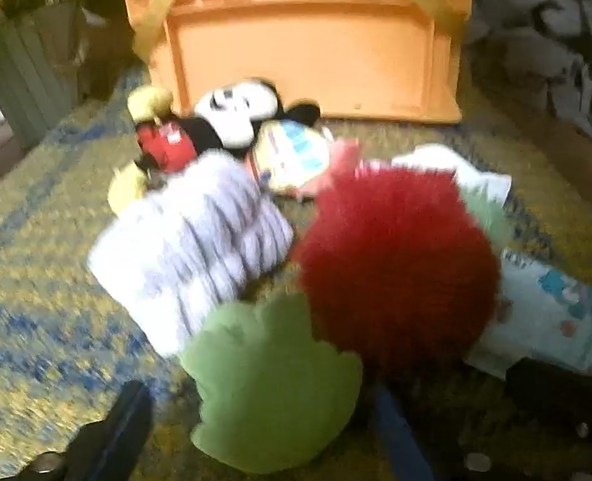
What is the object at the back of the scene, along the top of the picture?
It is an orange open bin or tray.

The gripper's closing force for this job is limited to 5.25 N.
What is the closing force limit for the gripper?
The closing force is limited to 5.25 N.

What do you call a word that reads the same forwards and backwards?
A palindrome

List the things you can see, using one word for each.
Doll, cloth, pom-pom, bin, gripper

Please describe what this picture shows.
A gripper is close to a pile of soft items, including a green plush-like object, a fluffy red ball, a striped cloth and a mouse doll, on a blue and yellow patterned surface with an orange bin behind.

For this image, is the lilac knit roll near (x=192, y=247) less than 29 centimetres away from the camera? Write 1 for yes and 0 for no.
1

